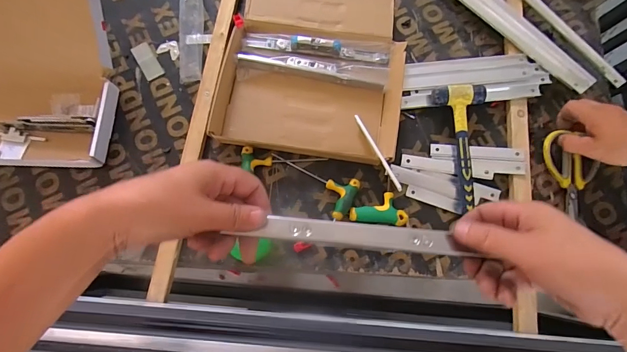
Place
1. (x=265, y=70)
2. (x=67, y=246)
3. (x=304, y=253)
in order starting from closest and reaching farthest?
(x=67, y=246), (x=304, y=253), (x=265, y=70)

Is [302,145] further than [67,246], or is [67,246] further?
[302,145]

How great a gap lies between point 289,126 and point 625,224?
1.776 ft

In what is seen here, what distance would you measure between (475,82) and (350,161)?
0.812 ft

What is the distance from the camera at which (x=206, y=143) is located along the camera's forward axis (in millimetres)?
569

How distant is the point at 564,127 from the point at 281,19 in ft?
1.606

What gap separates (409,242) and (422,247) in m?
0.011

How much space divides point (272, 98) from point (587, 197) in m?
0.515

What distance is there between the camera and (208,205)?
0.279m

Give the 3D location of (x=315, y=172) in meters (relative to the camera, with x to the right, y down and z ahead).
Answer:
(0.003, -0.006, 0.563)

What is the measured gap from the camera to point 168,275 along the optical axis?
0.511 meters

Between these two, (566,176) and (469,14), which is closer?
(566,176)

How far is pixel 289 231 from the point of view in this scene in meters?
0.307

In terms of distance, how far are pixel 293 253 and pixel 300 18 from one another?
395 millimetres

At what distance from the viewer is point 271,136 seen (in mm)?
568

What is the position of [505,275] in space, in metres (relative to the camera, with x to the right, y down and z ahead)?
(0.159, 0.082, 0.301)

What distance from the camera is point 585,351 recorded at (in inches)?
15.15

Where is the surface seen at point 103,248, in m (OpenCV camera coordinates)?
(-0.142, 0.049, 0.244)

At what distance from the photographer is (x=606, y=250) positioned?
237mm

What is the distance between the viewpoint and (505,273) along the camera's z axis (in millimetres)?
302

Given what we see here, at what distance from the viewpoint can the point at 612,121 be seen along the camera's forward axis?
49.2cm

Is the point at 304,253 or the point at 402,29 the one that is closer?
the point at 304,253

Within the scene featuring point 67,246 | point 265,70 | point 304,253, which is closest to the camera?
point 67,246
